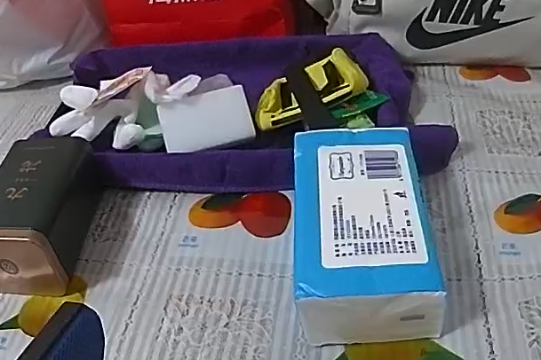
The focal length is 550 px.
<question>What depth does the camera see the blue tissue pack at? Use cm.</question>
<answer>31.2 cm</answer>
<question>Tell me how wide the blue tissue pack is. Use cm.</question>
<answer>8.7 cm</answer>
